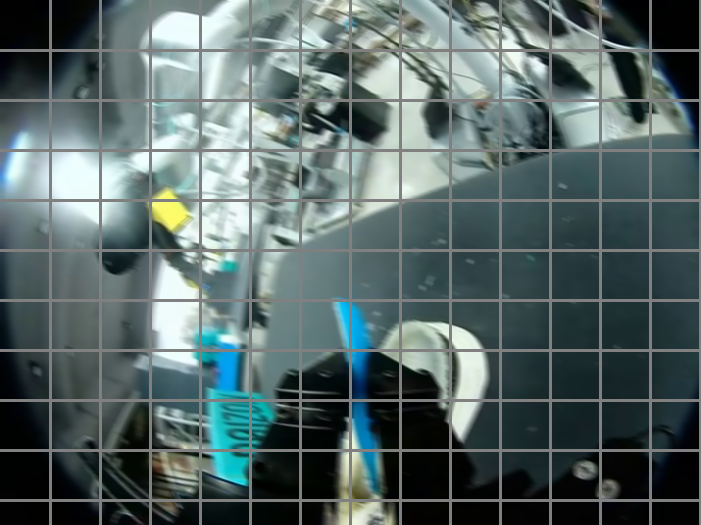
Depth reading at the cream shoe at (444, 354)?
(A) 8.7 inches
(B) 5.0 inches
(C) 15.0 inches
(B)

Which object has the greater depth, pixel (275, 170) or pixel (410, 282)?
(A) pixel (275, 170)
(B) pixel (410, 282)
(A)

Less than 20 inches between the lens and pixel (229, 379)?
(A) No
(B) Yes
(A)

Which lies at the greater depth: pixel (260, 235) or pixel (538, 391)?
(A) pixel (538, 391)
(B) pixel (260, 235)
(B)

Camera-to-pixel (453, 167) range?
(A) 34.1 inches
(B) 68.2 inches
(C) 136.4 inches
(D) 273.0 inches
(A)

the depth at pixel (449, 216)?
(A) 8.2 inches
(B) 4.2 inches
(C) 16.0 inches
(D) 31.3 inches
(A)

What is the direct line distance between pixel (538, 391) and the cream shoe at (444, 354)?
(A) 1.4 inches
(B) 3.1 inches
(B)

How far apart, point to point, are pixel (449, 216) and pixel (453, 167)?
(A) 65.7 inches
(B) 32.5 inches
(B)

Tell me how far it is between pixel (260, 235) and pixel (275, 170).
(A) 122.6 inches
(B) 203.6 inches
(A)

